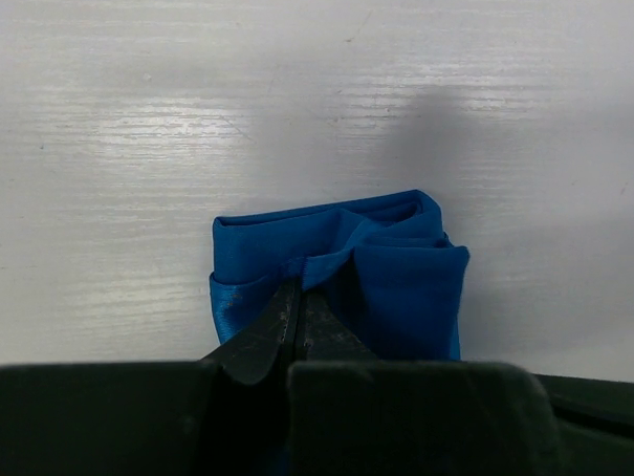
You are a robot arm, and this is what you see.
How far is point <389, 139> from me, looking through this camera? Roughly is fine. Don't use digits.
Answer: fourteen centimetres
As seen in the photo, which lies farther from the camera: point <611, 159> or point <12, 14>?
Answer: point <611, 159>
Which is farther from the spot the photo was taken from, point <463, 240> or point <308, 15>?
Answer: point <463, 240>
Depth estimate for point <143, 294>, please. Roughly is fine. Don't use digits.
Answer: fifteen centimetres
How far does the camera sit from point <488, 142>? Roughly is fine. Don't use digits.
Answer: fifteen centimetres
